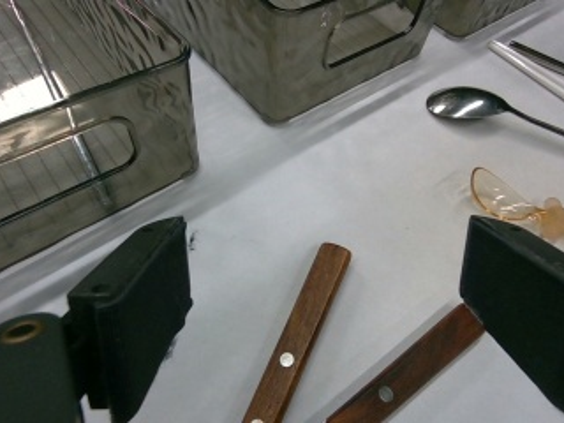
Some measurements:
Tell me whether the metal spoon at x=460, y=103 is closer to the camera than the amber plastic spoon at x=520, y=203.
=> no
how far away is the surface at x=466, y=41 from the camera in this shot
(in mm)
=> 312 millimetres
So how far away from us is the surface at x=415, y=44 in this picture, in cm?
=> 27.5 centimetres
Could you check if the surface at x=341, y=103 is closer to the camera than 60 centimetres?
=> yes
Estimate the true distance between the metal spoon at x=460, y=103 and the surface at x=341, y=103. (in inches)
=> 3.3 inches
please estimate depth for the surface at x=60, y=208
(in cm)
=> 17.3 centimetres
